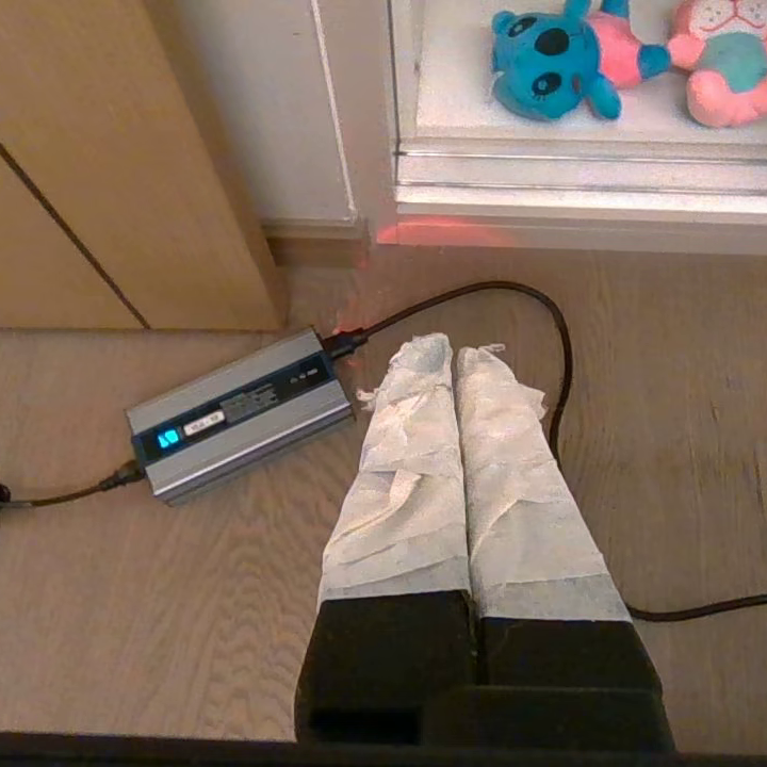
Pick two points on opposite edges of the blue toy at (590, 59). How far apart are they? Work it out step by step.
True span ≈ 20.0 cm
Opposite edges: (492, 61), (670, 58)
Span in pixels = √((670 - 492)² + (61 - 58)²) = 178 px
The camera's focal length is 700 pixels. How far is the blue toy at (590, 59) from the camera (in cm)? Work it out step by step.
Depth = focal length · true span / span in pixels = 700 · 20.0 / 178 = 78.7 cm
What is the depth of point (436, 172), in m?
0.82
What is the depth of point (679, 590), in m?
0.70
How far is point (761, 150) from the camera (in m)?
0.80
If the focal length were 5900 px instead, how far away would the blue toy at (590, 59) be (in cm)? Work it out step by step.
Depth = focal length · true span / span in pixels = 5900 · 20.0 / 178 = 662.9 cm
